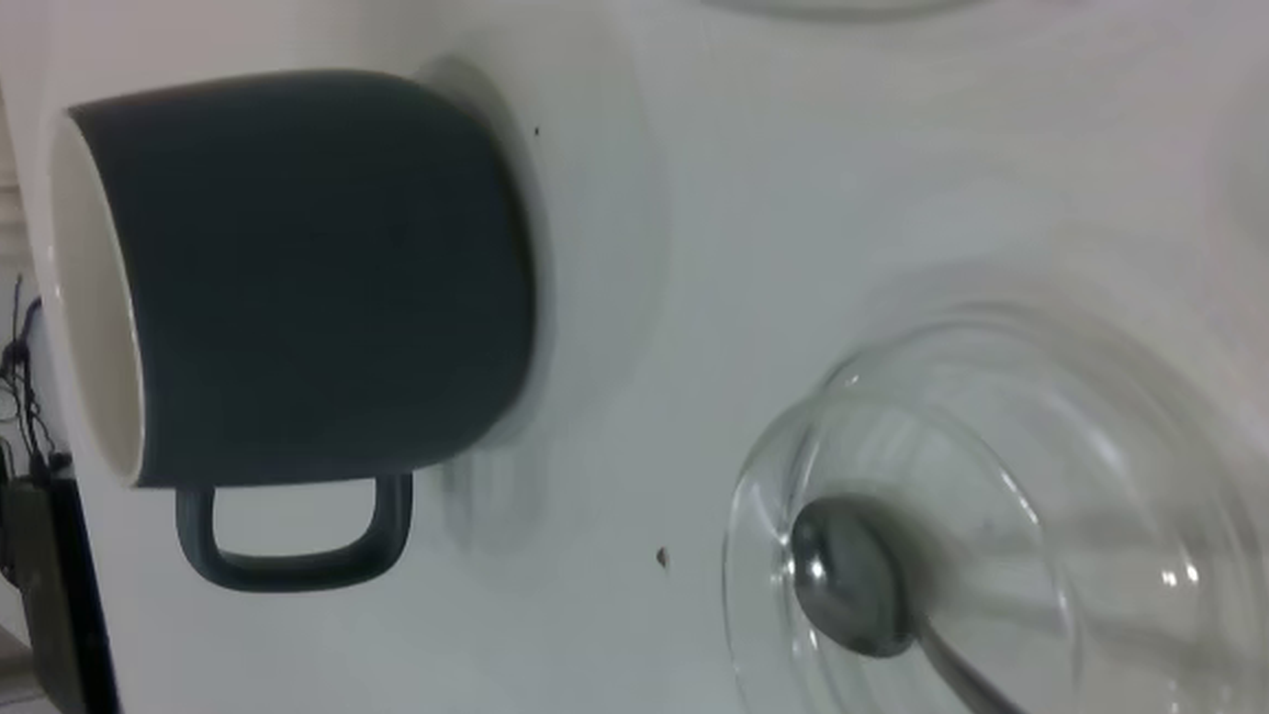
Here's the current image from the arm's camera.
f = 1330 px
Query: Ignore everything else; how wide is the cup?
A: 1.9 cm B: 11.1 cm C: 6.2 cm D: 3.4 cm
Result: B
Query: Okay, the spoon versus the cup: which one's closer to the camera?
A: the cup B: the spoon
Result: B
